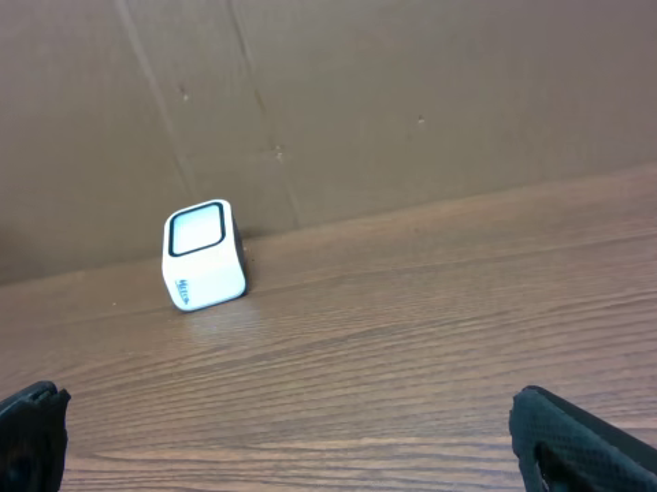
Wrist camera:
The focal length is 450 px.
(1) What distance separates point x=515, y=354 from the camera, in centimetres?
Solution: Its depth is about 34.1 centimetres.
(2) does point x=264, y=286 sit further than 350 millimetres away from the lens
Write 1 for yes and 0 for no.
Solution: 1
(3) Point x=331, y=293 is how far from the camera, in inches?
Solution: It's 19.0 inches away.
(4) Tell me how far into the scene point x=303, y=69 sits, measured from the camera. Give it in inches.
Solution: Looks like 21.9 inches.
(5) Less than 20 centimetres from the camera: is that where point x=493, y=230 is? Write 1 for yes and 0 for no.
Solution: 0
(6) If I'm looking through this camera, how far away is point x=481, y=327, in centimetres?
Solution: It's about 37.7 centimetres away.
